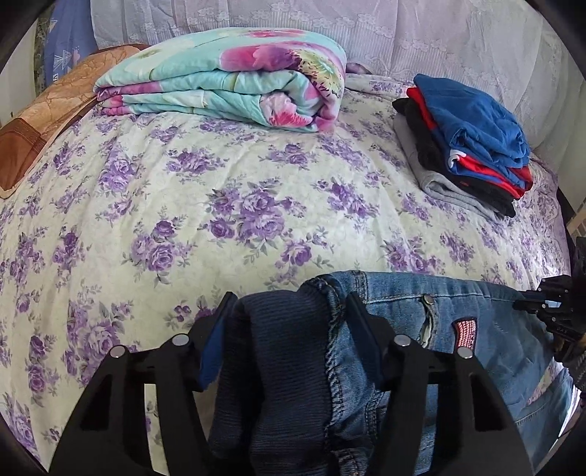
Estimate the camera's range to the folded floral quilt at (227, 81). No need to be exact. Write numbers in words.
nine inches
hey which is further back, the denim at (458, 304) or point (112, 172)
point (112, 172)
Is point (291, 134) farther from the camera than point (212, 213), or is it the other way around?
point (291, 134)
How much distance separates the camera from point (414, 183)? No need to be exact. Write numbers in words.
eleven inches
